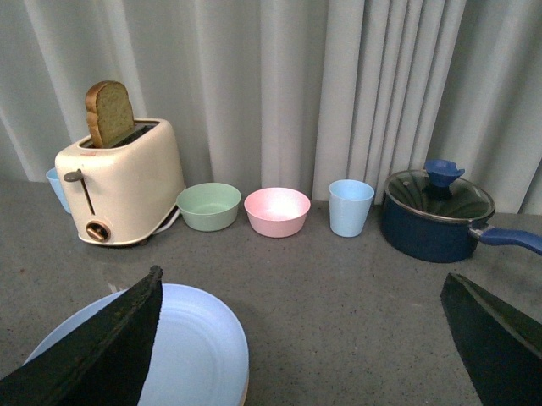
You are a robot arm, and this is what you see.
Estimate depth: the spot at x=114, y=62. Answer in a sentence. I'd say 614 millimeters.
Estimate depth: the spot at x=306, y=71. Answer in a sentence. I'd say 568 millimeters.
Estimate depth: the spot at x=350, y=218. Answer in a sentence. I'd say 556 millimeters.
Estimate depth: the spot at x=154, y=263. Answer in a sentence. I'd say 517 millimeters.
